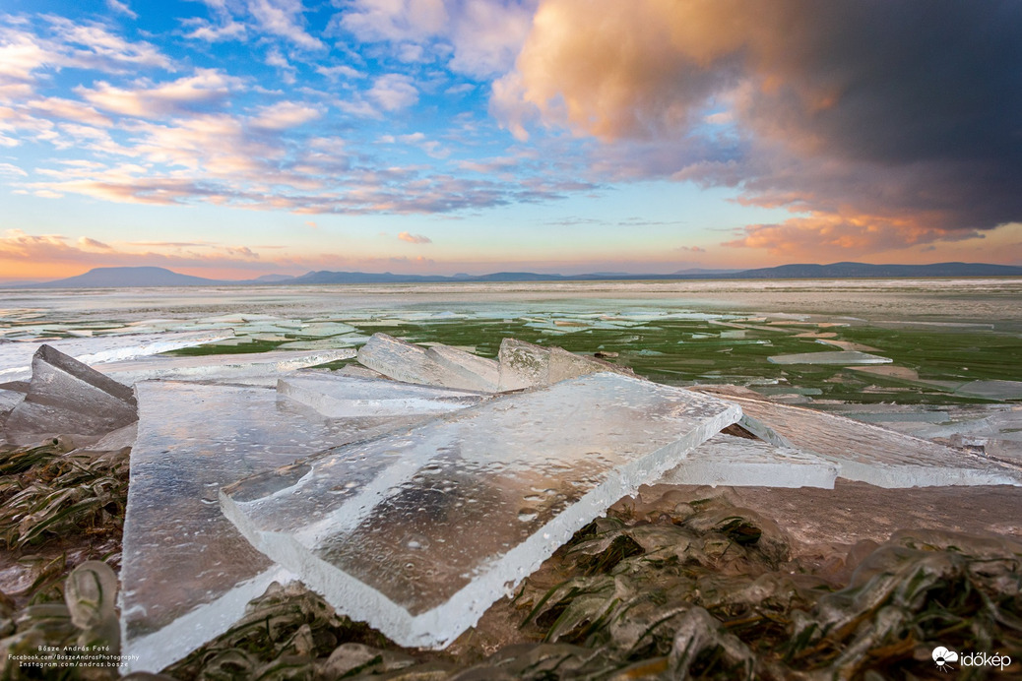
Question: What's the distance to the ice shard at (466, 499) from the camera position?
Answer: around 0.650 m

